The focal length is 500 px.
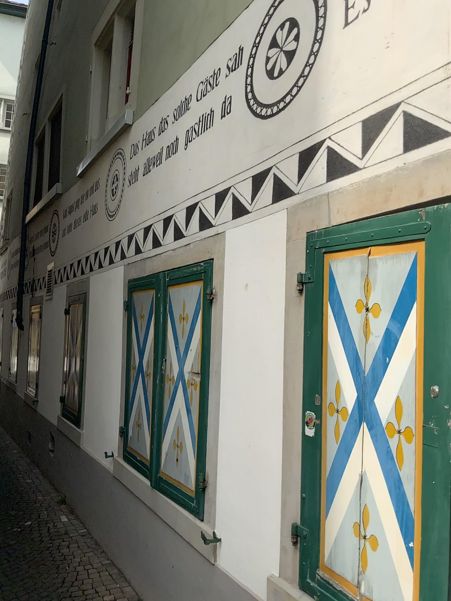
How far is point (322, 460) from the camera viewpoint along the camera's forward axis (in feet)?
6.70

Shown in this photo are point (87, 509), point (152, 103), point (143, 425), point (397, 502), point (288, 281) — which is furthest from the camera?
point (87, 509)

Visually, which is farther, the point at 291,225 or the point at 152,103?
the point at 152,103

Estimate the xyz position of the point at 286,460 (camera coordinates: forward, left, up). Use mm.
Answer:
(2191, -271, -728)

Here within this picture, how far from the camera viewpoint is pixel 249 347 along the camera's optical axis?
8.46 feet

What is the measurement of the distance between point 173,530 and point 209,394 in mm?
952

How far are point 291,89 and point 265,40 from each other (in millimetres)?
468

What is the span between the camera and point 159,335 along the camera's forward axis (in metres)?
3.55

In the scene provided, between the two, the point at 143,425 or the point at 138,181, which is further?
the point at 138,181

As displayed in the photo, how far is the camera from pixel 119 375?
169 inches

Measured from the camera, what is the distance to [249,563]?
243 cm

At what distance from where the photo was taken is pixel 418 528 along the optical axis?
1599 mm

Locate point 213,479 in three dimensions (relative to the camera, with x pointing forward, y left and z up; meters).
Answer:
(2.78, 0.06, -1.03)

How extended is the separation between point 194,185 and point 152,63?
6.37ft

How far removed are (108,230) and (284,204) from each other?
291 cm

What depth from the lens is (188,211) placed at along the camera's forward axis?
3285mm

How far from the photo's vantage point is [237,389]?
104 inches

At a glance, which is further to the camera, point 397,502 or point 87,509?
point 87,509

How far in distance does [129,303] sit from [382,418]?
2891mm

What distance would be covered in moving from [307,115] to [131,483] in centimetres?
298

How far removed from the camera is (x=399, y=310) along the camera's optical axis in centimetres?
174

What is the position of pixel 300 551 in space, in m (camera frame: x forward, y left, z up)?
(2.08, -0.32, -1.07)

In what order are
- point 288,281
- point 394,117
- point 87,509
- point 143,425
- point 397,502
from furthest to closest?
point 87,509 → point 143,425 → point 288,281 → point 394,117 → point 397,502
